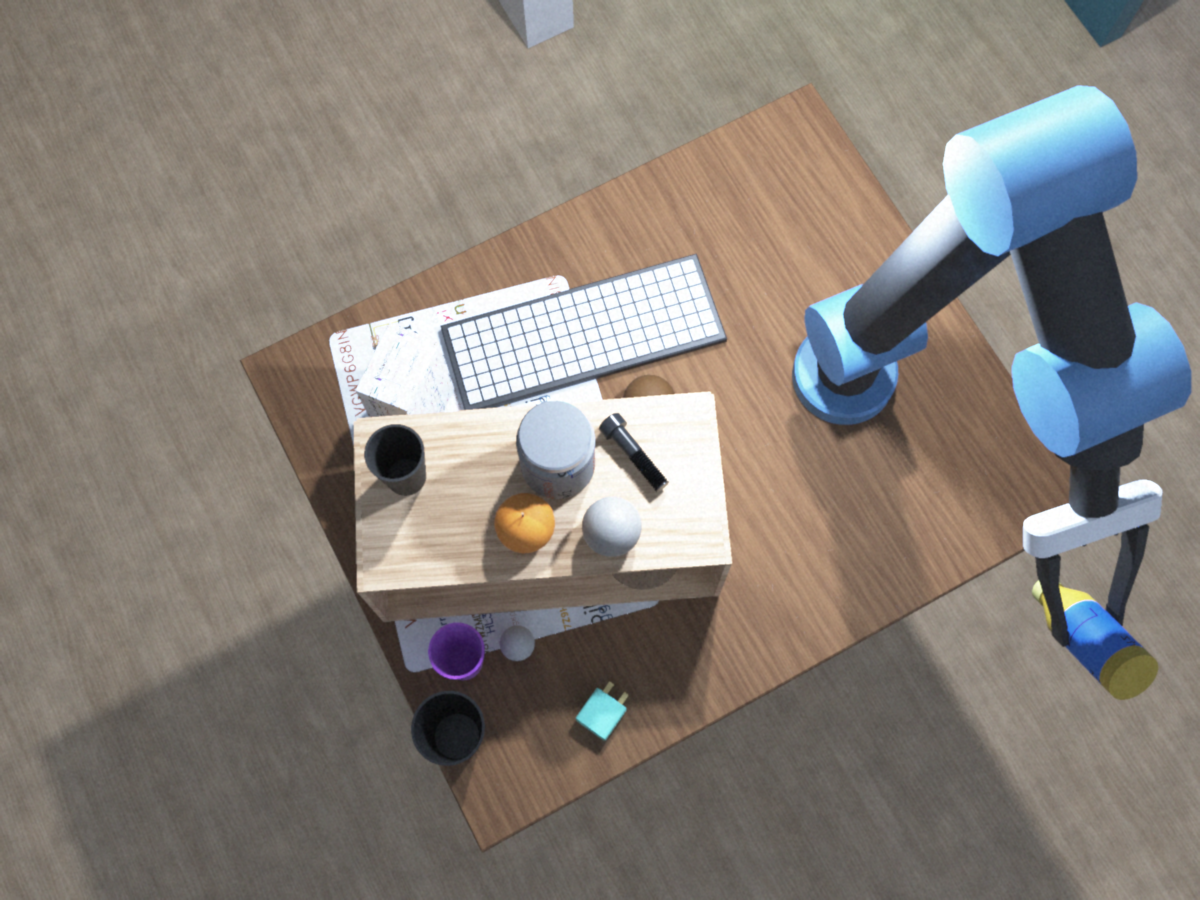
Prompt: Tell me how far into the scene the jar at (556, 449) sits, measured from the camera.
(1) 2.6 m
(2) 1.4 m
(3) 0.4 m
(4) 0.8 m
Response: 2

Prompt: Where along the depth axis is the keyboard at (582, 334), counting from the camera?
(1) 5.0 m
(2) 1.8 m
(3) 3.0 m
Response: 2

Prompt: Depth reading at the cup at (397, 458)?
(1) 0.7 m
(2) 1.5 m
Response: 2

